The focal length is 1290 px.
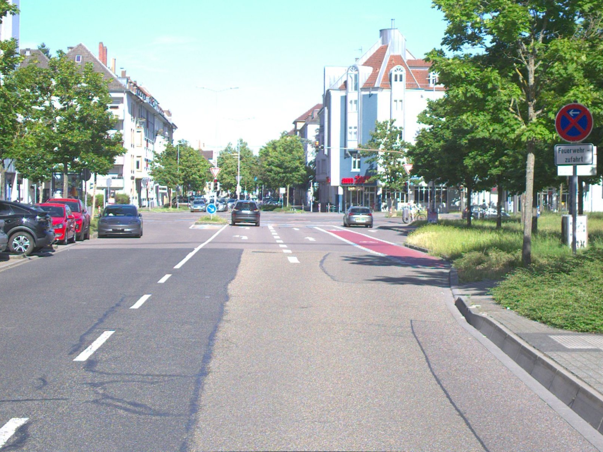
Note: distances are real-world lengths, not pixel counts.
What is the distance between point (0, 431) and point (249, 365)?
12.7ft

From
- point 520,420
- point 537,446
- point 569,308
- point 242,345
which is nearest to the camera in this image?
point 537,446

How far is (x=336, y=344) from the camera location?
13702mm

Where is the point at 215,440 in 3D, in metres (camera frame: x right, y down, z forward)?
(-0.54, 1.34, 8.12)

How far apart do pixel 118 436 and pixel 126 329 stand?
258 inches

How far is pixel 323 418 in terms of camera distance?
354 inches

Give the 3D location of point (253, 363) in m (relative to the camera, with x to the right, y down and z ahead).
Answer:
(-0.44, 1.27, 11.96)

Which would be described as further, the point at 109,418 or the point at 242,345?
the point at 242,345

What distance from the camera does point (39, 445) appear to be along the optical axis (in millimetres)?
7924

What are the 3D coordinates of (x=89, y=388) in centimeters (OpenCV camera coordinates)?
(-168, 128, 1024)

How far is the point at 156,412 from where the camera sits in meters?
9.22

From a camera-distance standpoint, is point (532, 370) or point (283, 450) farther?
point (532, 370)

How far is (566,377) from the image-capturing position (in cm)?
1094

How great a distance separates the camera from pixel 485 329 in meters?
16.2

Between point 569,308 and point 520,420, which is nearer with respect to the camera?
point 520,420

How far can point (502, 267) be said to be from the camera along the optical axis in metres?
27.6

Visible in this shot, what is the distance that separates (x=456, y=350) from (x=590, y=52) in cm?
1366

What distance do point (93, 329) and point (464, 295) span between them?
29.2 ft

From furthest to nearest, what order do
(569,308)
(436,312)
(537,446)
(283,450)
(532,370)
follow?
1. (436,312)
2. (569,308)
3. (532,370)
4. (537,446)
5. (283,450)

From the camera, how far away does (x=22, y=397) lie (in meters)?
9.87

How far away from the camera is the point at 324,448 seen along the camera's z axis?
26.1 ft

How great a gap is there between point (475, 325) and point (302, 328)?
2.76 metres

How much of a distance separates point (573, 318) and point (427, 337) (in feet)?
5.48
